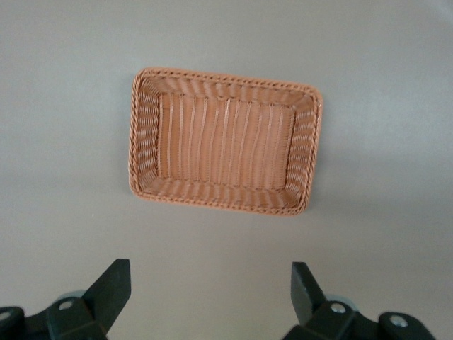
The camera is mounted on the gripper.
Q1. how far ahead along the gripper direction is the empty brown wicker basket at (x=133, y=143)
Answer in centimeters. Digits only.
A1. 36

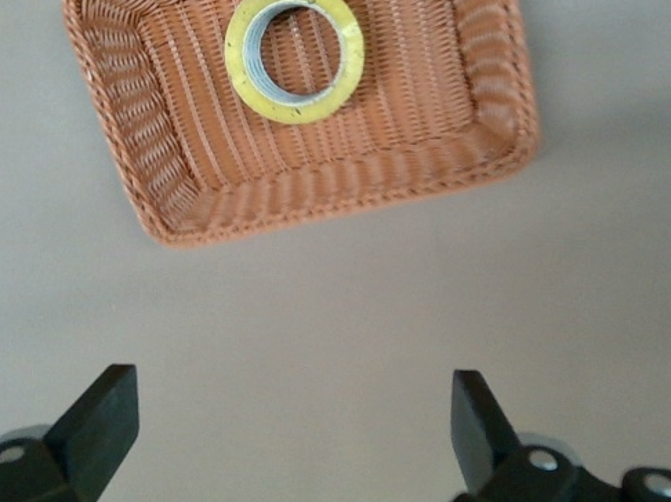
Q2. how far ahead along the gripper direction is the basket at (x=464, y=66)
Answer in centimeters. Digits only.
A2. 32

